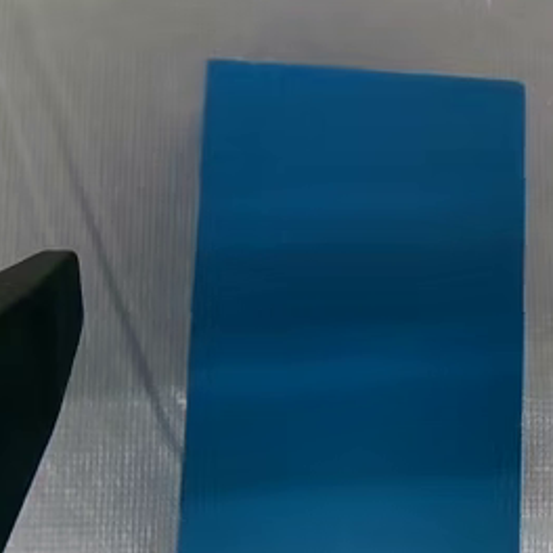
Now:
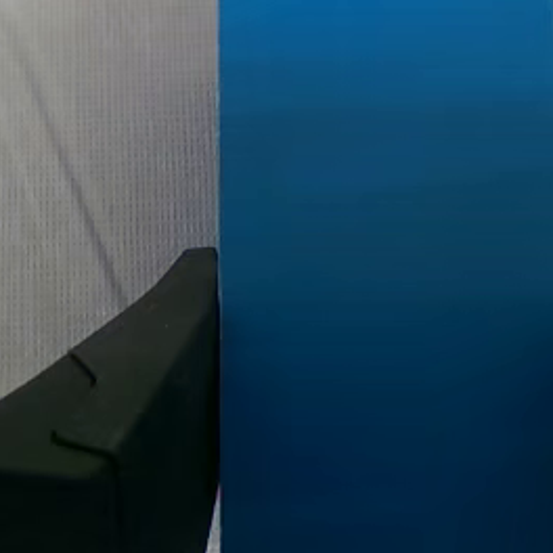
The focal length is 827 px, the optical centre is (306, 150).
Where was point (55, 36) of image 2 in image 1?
[84, 81]
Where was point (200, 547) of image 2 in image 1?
on the gripper
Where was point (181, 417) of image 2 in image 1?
on the gripper
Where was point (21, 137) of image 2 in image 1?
[45, 181]
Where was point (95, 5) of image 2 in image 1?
[125, 53]
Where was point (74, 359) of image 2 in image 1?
on the gripper
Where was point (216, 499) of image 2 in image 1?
on the gripper
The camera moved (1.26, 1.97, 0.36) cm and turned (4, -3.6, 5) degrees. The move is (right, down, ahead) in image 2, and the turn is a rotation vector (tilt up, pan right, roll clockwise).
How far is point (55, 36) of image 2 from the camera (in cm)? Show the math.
In image 1: (84, 81)
Lens distortion: small
With the camera's turn undone = (84, 81) rotated by (-4, 3.6, -5) degrees = (137, 156)
Parallax in y = 156 - 36 = 120 px
Pixels from centre = 156 - 150 = 6 px
Depth = (focal length * move down - pixels from centre * move ahead) / parallax = (827 * 1.97 - 6 * 0.36) / 120 = (1629.19 - 2.16) / 120 = 1627.03 / 120 = 13.6 cm
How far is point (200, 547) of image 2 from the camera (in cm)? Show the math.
In image 1: it moves with the camera, so can't triangulate
Estimated depth: about 8.2 cm
